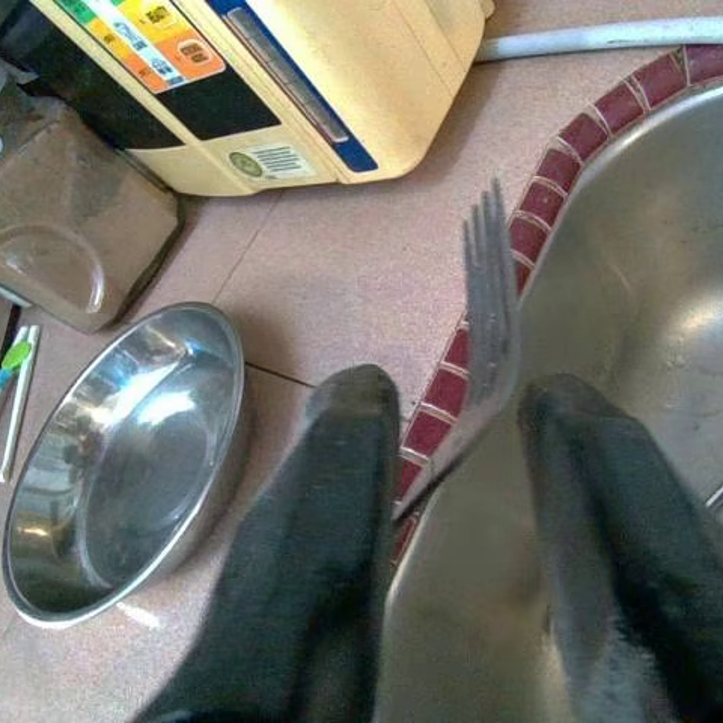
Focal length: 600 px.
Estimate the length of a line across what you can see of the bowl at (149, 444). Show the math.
Actual size ≈ 15.8 cm
Endpoints: (23, 617), (234, 329)
Size in the image = √((234 − 23)² + (617 − 329)²) = 357 px
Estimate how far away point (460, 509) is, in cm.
24.2
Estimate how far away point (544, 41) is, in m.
0.296
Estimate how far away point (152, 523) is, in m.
0.300
